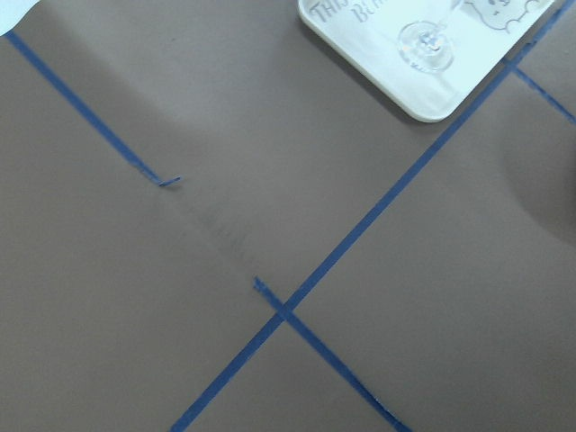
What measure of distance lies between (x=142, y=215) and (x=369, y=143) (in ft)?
0.795

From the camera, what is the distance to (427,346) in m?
0.392

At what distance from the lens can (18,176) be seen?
383 millimetres

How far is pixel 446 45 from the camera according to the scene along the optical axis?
499mm

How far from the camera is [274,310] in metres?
0.382

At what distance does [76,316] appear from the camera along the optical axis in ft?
1.168

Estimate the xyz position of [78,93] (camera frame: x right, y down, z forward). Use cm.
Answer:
(-20.9, -12.5, 41.7)

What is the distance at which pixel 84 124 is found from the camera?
40.8cm

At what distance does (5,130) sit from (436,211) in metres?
0.431

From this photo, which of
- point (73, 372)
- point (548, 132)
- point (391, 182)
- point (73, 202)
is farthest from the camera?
point (548, 132)

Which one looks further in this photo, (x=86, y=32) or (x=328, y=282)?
(x=86, y=32)

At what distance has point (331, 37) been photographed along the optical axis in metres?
0.473

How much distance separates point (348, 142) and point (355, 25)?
0.153 meters

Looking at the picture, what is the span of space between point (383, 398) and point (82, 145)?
1.199 ft

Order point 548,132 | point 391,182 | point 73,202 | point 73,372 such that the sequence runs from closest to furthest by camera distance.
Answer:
point 73,372
point 73,202
point 391,182
point 548,132

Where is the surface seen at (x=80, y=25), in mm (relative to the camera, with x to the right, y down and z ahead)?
(-219, -203, 439)

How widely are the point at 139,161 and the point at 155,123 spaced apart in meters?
0.043

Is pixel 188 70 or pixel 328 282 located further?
pixel 188 70

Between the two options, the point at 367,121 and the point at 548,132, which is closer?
the point at 367,121

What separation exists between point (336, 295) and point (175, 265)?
0.151 metres

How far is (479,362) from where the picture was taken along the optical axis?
39.4 cm

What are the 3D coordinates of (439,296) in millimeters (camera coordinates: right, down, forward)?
(147, 76, 408)

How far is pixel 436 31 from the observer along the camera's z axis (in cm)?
50.2
